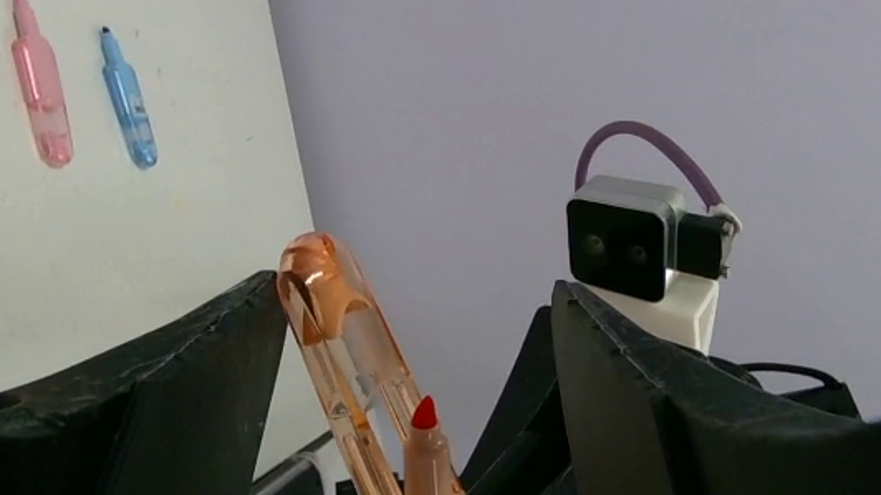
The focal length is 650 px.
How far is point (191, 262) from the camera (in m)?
0.551
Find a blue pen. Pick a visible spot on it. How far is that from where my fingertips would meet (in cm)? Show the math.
Where the fingertips would meet: at (415, 292), depth ≈ 14.9 cm
Blue pen: at (120, 73), depth ≈ 50.2 cm
Ahead = object depth - fingertip depth = 50.2 - 14.9 = 35.3 cm
Right of the fingertips ≈ -24.4 cm
Down from the fingertips ≈ -13.0 cm
Straight-line distance = √(ahead² + right² + down²) = √(35.3² + (-24.4)² + (-13.0)²) = 44.8 cm
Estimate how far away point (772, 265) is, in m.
0.728
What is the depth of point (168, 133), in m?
0.564
